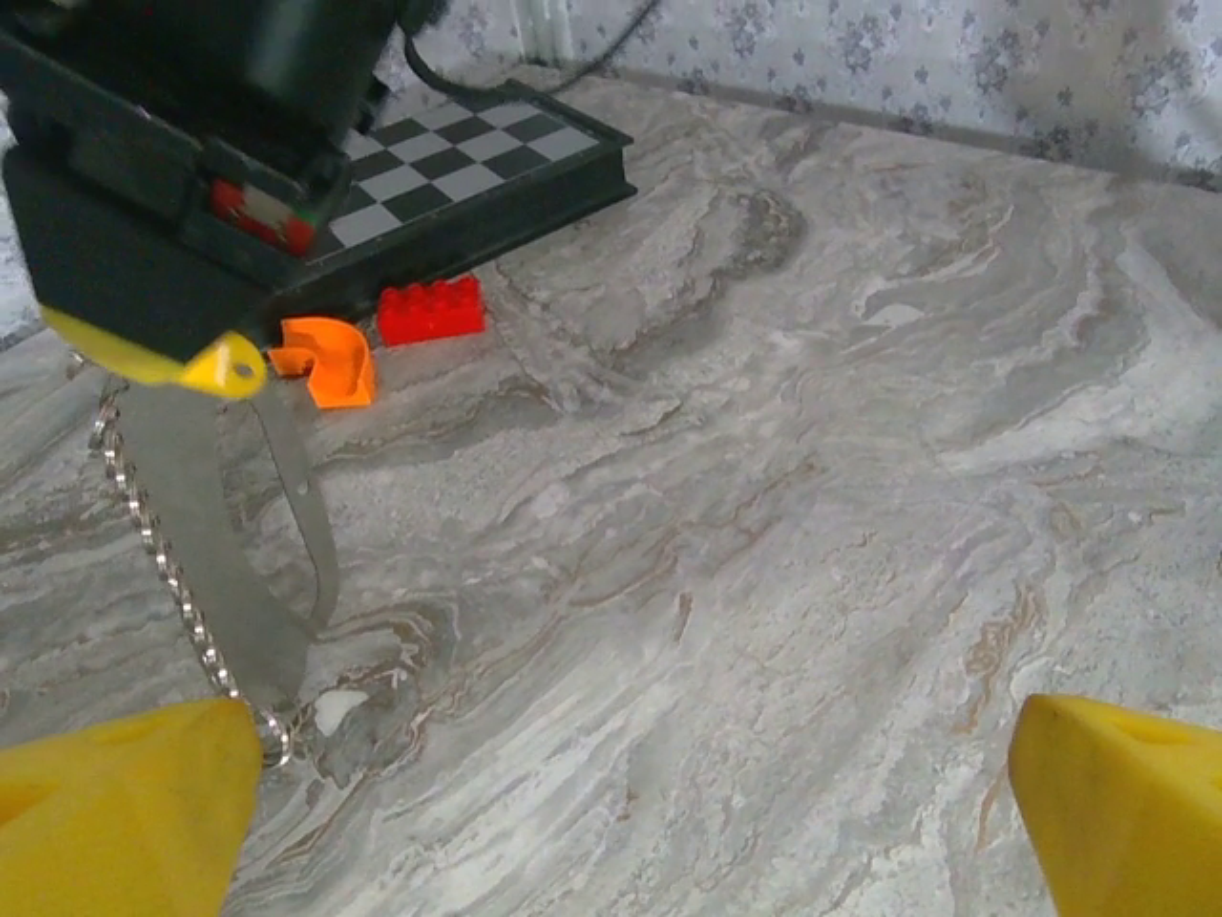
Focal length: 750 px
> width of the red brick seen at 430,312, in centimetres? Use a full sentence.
Side to side, the width of the red brick seen at 430,312 is about 3.5 centimetres.
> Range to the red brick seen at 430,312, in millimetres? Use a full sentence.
The red brick seen at 430,312 sits 460 millimetres from the camera.
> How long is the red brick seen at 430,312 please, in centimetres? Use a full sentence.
At full length, the red brick seen at 430,312 measures close to 6.5 centimetres.
